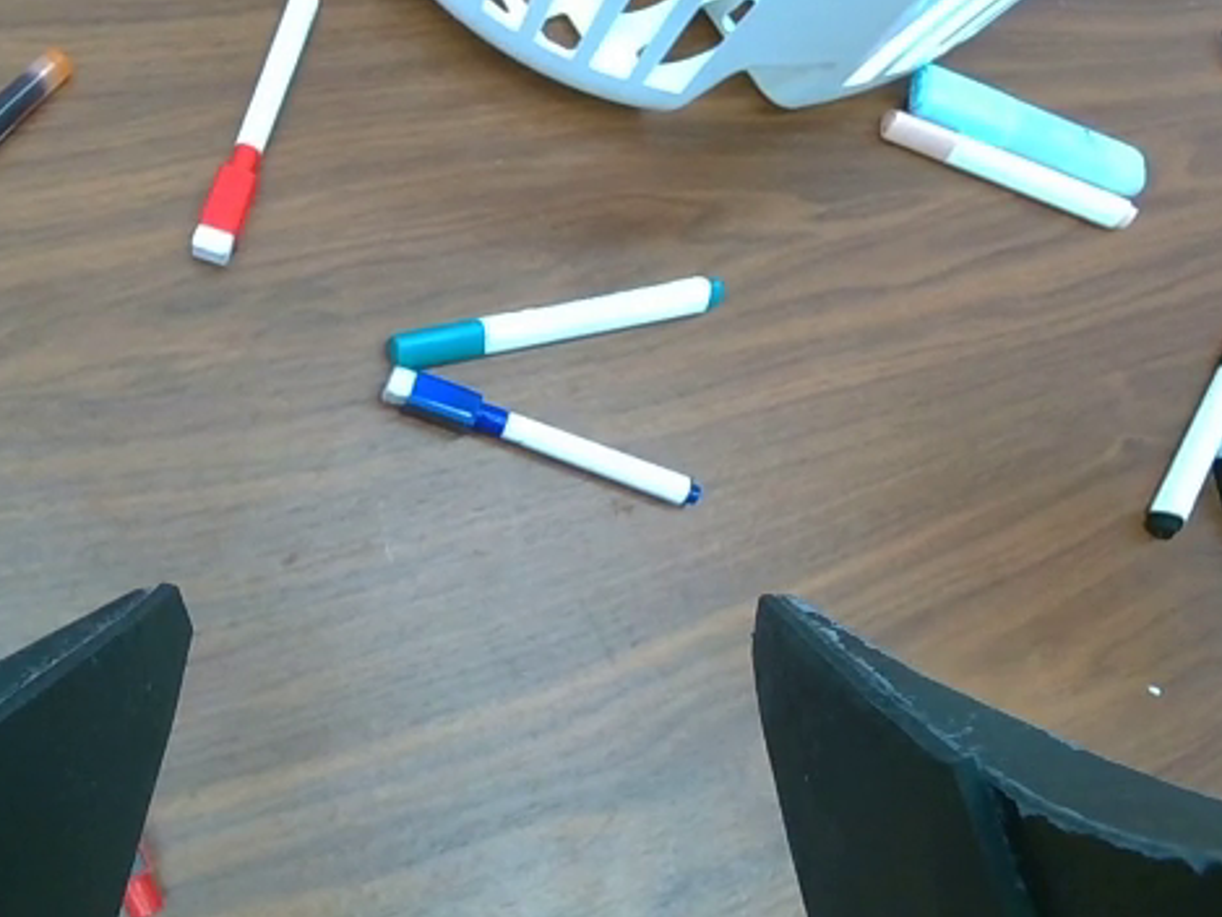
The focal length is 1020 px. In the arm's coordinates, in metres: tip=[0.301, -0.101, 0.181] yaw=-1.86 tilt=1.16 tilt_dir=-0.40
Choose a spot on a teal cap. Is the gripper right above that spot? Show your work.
Teal cap: pixel (439, 345)
Going straight down, the gripper lands at: (347, 689)
Error right in the image ~ 0.022 m
Error up in the image ~ 0.108 m
Image right, in the arm's axes = (cos(yaw), sin(yaw)) = (cos(-1.86), sin(-1.86)) = (-0.285, -0.958)
Image up, in the arm's axes = (-sin(yaw), cos(yaw)) = (0.958, -0.285)
Move = error right * image right + error up * image up = 0.022 * (-0.285, -0.958) + 0.108 * (0.958, -0.285) = (0.097, -0.052) m
Target = tip + move = (0.301, -0.101) + (0.097, -0.052) = (0.398, -0.153) m
Distance to move = sqrt(0.097**2 + (-0.052)**2) = 0.110 m
Lined up (within 0.02 m)? 0.110 >= 0.02, so no
